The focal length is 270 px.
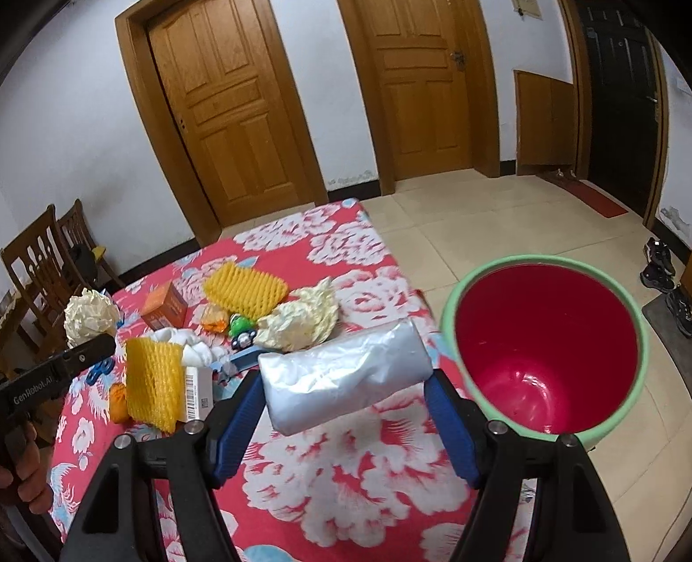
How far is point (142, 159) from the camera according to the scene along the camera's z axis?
129.6 centimetres

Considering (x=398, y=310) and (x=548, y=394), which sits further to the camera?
(x=548, y=394)

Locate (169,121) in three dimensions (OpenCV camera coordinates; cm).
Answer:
(-120.2, -113.5, 134.9)

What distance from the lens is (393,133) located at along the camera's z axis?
1726 millimetres

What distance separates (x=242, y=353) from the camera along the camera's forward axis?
22.0 centimetres

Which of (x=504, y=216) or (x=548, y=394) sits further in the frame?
(x=504, y=216)

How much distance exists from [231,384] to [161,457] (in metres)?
0.172

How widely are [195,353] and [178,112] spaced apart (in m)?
2.027

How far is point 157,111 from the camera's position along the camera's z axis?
1198 millimetres

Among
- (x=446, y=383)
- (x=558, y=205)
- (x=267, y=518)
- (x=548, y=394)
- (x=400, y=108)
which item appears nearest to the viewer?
(x=446, y=383)

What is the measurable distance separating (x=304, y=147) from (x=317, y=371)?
167.1 centimetres

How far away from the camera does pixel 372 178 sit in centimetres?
172.0

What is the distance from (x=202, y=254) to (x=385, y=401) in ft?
1.374

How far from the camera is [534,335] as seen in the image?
0.354 meters

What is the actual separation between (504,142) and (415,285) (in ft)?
4.998

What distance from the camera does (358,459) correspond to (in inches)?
5.81

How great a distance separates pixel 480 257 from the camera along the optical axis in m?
1.114

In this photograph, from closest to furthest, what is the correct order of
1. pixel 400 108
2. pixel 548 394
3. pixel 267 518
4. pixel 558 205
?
1. pixel 267 518
2. pixel 548 394
3. pixel 558 205
4. pixel 400 108

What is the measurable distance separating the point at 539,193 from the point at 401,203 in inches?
40.72

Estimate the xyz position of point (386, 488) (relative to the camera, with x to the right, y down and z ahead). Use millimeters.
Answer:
(25, 125, 128)

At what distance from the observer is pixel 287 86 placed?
1.258 m

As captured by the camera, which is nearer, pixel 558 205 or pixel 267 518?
pixel 267 518

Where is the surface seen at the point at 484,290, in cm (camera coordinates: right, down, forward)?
(17.3, 0.9, 31.0)
